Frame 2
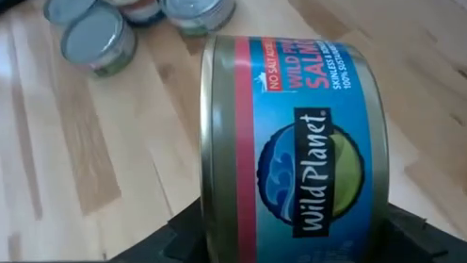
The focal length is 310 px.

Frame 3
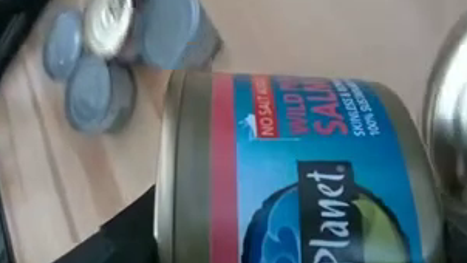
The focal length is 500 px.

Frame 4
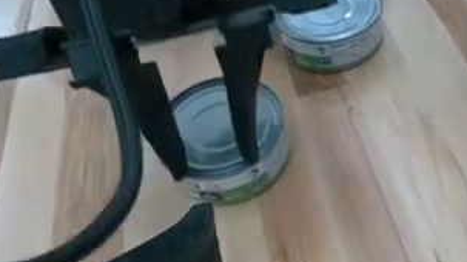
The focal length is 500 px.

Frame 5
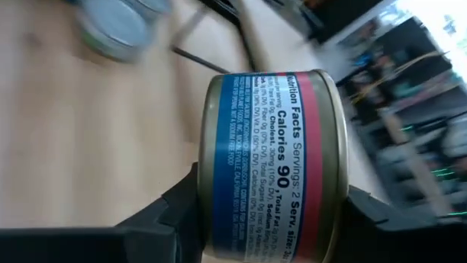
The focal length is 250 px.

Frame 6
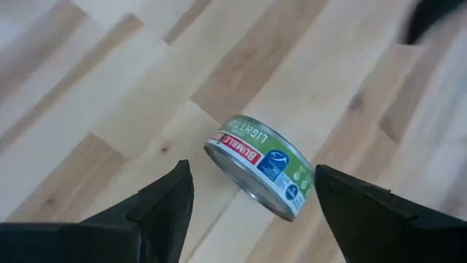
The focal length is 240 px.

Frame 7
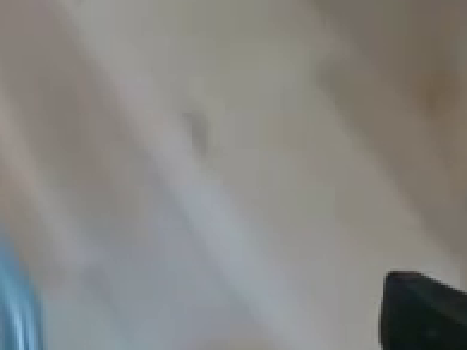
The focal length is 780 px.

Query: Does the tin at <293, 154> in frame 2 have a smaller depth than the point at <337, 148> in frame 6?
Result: Yes
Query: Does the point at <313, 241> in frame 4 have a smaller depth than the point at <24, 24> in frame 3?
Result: Yes
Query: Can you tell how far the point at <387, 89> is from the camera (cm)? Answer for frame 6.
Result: 27.8 centimeters
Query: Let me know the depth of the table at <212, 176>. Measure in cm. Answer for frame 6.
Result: 21.6 centimeters
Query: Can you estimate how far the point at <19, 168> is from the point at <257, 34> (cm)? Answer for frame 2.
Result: 32.2 centimeters
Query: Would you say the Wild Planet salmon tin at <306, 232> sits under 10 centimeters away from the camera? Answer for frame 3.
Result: Yes
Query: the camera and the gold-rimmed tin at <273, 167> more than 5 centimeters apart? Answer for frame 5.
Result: Yes
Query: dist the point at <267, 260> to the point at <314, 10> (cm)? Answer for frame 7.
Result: 10.7 centimeters
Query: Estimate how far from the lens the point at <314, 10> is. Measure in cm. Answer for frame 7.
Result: 31.7 centimeters
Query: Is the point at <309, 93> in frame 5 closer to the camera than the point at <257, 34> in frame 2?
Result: Yes
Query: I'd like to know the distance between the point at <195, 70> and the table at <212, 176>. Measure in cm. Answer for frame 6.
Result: 9.9 centimeters
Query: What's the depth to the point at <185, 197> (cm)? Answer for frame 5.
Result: 7.5 centimeters
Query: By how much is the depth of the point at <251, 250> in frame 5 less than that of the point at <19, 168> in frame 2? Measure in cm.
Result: 29.1 centimeters
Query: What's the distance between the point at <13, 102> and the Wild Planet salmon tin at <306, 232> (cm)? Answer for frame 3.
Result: 72.2 centimeters
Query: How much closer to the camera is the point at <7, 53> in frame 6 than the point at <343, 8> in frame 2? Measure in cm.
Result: 15.6 centimeters
